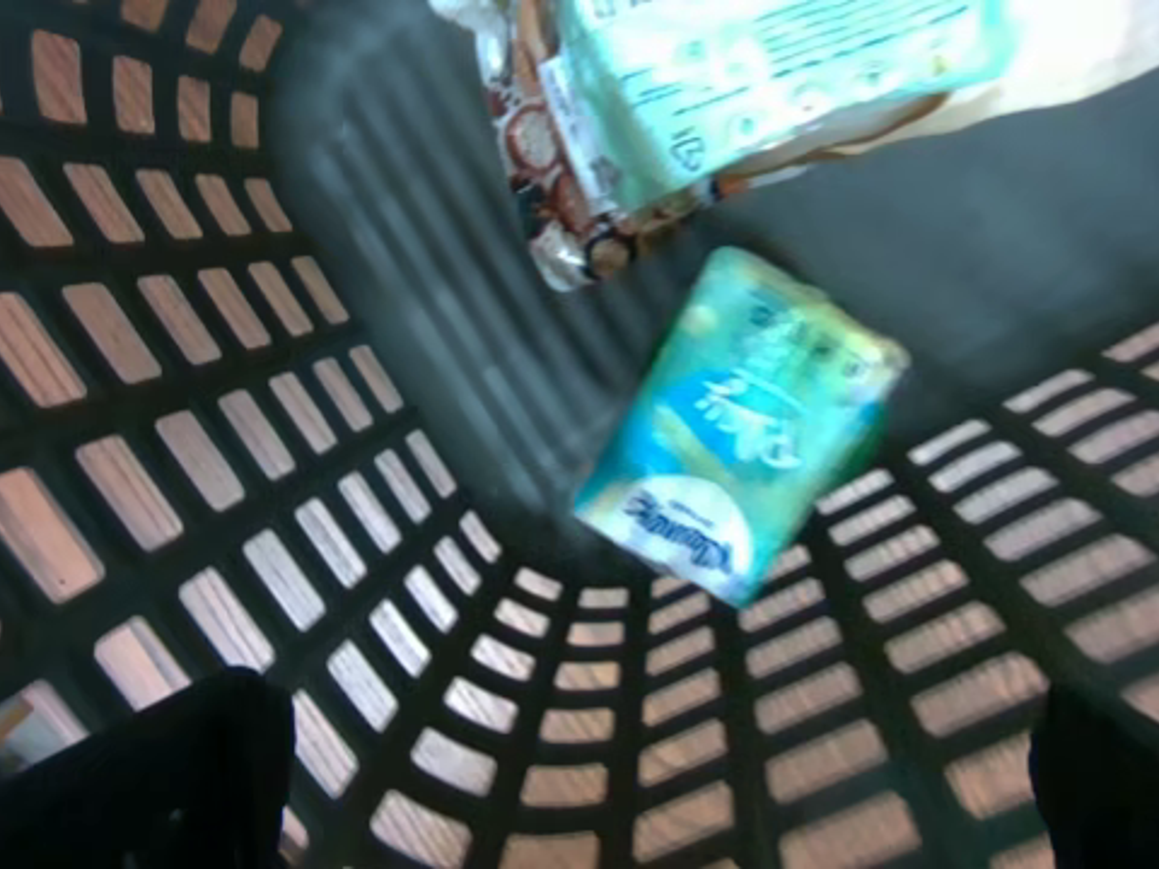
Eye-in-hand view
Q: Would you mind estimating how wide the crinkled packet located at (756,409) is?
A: 0.050 metres
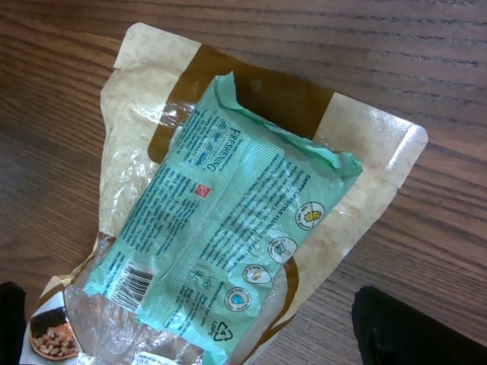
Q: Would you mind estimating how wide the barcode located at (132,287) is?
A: 0.013 metres
